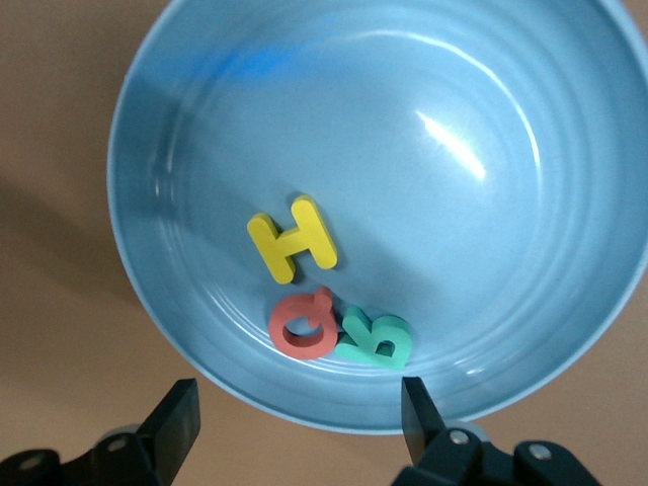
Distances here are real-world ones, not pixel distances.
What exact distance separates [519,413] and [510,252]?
0.316 ft

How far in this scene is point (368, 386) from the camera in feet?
0.61

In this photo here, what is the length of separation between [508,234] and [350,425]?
0.11 metres

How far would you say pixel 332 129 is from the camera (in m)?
0.15

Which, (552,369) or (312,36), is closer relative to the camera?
(312,36)

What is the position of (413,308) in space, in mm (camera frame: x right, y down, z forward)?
(39, 28, 175)

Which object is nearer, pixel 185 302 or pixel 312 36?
pixel 312 36

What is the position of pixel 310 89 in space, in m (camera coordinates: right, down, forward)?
(-0.006, -0.057, 0.143)

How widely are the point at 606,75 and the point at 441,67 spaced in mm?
52

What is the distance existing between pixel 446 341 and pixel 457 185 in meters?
0.07

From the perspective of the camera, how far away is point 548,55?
130 mm

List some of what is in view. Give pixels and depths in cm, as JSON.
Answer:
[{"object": "round light blue plastic plate", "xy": [506, 152], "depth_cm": 14.6}]

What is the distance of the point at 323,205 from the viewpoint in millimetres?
160

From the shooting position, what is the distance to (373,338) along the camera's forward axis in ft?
0.58

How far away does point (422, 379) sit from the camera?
18.3 cm

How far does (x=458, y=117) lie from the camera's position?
14.3 centimetres

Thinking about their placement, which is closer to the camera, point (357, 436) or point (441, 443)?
point (441, 443)

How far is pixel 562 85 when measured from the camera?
13.3 centimetres
